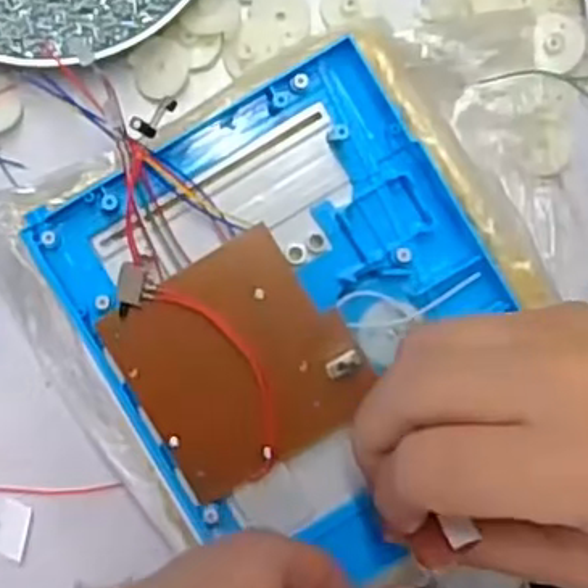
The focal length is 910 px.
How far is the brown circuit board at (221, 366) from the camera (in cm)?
30.9
